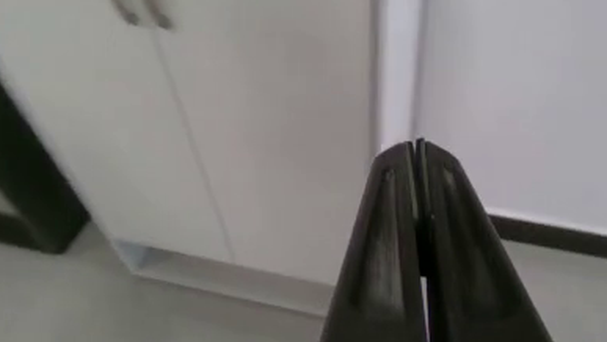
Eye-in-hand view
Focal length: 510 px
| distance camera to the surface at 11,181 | 124.1 cm |
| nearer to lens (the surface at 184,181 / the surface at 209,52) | The surface at 209,52 |
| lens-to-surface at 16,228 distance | 136.4 cm |
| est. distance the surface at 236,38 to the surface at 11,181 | 79.4 cm |
